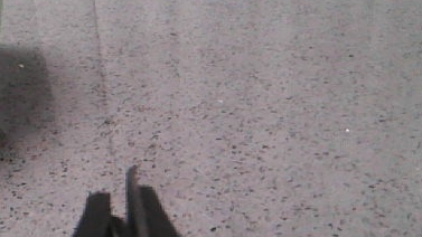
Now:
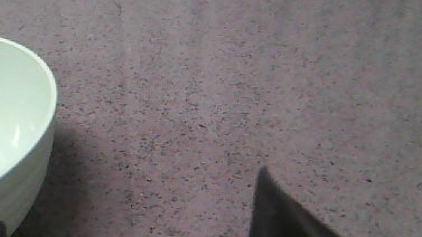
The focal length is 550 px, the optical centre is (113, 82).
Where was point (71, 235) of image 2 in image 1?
[31, 121]
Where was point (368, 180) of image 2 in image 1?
[351, 57]
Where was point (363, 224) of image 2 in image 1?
[348, 88]
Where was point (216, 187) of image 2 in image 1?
[189, 74]
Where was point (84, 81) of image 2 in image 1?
[50, 14]
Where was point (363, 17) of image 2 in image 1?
out of view
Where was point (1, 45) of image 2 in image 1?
out of view
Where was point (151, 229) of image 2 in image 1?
[119, 110]
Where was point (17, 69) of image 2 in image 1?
out of view
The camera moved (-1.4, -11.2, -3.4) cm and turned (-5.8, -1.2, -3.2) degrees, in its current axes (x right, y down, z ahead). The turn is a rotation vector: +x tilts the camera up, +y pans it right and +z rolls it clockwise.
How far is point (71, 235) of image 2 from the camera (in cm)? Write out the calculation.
Same point in image 1: (31, 121)
Lens distortion: small
Corrected for the turn = (31, 121) rotated by (5.8, 1.2, 3.2) degrees = (42, 61)
Parallax in y = 61 - 235 = -174 px
Pixels from centre = 61 - 82 = -21 px
Depth = (focal length * move down - pixels from centre * move ahead) / parallax = (550 * (-11.2) - (-21) * (-3.4)) / (-174) = (-6160 - 71.4) / (-174) = -6231.4 / (-174) = 35.8 cm
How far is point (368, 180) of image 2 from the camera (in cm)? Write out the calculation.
Same point in image 1: (351, 57)
Lens distortion: small
Corrected for the turn = (351, 57) rotated by (5.8, 1.2, 3.2) degrees = (370, 14)
Parallax in y = 14 - 180 = -166 px
Pixels from centre = 14 - 82 = -68 px
Depth = (focal length * move down - pixels from centre * move ahead) / parallax = (550 * (-11.2) - (-68) * (-3.4)) / (-166) = (-6160 - 231.2) / (-166) = -6391.2 / (-166) = 38.5 cm
